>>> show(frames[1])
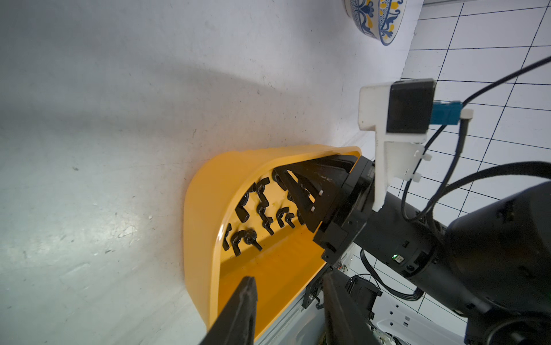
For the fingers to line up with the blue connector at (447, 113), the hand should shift 0.10 meters to the right.
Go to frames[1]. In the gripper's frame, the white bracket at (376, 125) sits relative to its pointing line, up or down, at 0.05 meters up.
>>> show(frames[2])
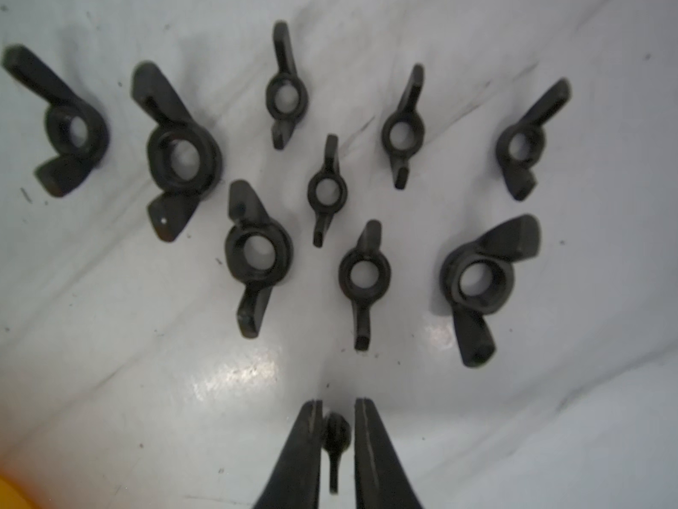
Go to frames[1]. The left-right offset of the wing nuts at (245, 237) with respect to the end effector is 0.04 meters to the left.
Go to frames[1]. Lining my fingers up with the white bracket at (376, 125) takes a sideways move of 0.07 meters to the right.
